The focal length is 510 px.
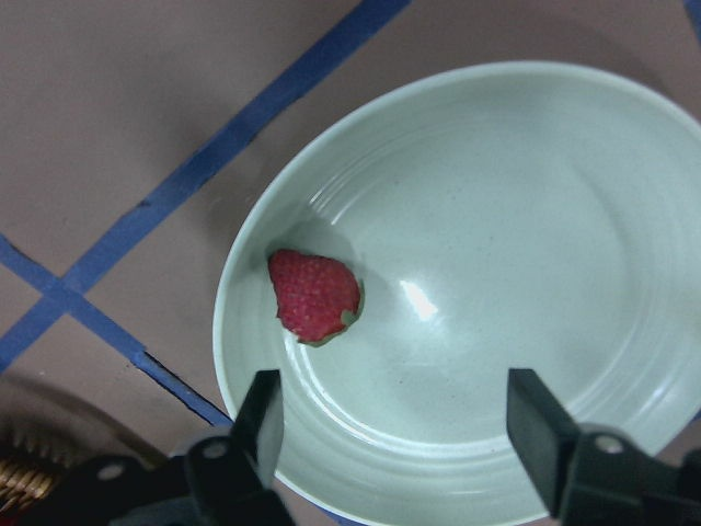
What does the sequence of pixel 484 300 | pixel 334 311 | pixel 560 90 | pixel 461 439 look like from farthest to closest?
pixel 461 439, pixel 484 300, pixel 334 311, pixel 560 90

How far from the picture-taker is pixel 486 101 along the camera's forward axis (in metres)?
0.157

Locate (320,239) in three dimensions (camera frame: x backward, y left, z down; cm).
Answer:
(-18.0, 1.4, -0.8)

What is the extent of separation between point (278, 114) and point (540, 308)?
12.5cm

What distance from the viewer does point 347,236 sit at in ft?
0.597

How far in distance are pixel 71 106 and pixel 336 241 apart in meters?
0.096

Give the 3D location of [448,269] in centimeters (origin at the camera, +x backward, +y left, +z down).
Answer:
(-19.4, -3.4, 0.3)

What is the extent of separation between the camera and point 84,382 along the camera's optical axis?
0.688ft

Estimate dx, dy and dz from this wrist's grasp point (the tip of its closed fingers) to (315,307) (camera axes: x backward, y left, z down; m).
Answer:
(-0.015, 0.026, -0.023)

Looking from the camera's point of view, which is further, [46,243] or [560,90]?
[46,243]

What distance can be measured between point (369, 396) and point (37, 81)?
16.4 cm

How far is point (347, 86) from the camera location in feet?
0.551

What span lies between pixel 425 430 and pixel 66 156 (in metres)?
0.177

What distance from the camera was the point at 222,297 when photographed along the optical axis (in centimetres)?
17.0

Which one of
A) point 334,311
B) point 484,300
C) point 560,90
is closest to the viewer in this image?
point 560,90

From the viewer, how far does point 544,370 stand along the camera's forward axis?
218mm

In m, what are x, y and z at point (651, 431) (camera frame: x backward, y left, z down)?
(-0.217, -0.124, 0.072)

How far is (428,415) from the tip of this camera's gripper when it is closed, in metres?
0.074

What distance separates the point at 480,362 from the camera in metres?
0.214

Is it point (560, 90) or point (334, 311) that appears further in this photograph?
point (334, 311)

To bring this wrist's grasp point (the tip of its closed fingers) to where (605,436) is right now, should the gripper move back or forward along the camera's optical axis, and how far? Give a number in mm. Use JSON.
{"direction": "back", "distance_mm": 54}

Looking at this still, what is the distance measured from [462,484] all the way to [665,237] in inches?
5.40

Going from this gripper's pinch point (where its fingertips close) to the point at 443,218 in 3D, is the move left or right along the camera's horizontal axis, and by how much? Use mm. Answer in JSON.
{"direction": "right", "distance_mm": 19}

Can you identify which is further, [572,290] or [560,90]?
[572,290]

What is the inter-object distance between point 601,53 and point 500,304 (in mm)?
96

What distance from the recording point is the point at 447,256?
0.630 ft

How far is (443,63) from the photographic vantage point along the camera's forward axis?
0.168m
